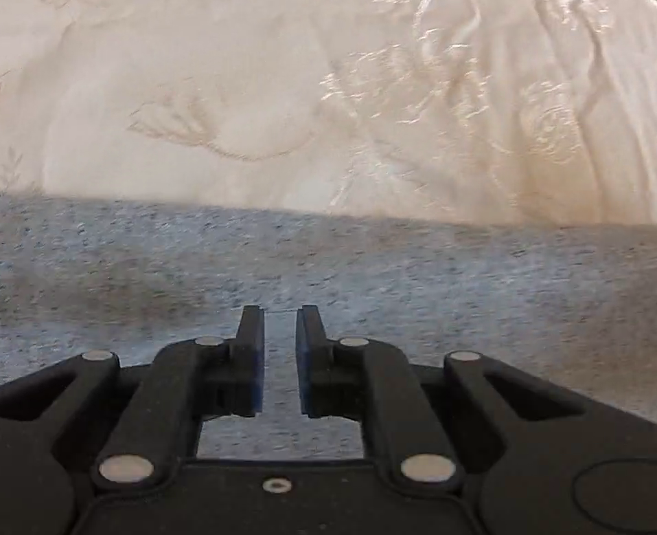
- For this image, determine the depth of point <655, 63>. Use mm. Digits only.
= 308
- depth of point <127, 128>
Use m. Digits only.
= 0.217
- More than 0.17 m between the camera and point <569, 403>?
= no
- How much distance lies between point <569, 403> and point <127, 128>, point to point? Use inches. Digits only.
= 8.4
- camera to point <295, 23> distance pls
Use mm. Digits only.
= 260
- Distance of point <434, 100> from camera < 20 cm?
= no
